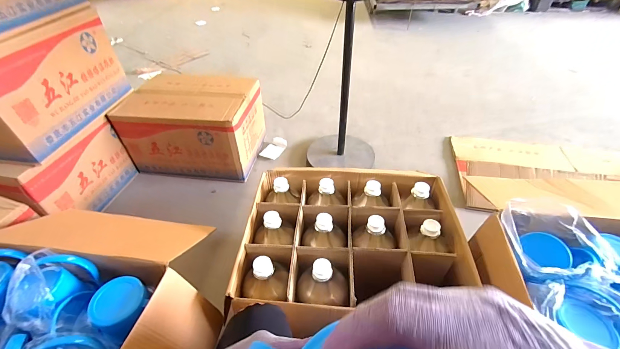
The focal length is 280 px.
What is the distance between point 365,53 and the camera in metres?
2.591

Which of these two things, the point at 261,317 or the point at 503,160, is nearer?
the point at 261,317

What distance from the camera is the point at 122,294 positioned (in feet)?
1.966

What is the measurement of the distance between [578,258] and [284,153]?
1.275 meters

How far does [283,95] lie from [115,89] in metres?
1.140

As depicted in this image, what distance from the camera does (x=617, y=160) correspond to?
1526mm

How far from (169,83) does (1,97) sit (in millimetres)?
702

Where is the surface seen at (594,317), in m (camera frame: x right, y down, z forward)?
(0.545, 0.274, 0.542)

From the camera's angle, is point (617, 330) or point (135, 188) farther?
point (135, 188)

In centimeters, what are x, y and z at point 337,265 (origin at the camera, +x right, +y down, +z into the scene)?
(7.1, 23.4, 72.9)

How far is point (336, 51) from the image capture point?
66.28 inches

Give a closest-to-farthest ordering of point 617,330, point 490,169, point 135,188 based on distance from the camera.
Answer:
point 617,330 → point 490,169 → point 135,188

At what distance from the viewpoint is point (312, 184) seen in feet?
3.177

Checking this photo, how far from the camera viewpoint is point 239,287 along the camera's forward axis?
735mm

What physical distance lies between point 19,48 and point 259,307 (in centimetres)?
115.3

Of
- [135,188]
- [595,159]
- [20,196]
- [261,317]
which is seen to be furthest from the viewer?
[595,159]

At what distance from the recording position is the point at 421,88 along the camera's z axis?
227.9 cm

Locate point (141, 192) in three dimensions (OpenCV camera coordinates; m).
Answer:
(-0.855, 0.092, 1.431)

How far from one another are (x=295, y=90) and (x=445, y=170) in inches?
50.97

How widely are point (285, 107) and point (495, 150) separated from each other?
1346 mm

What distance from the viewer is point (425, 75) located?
2.404 meters

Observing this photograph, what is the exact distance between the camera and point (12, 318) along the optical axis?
1.777ft

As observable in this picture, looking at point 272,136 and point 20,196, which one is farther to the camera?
point 272,136
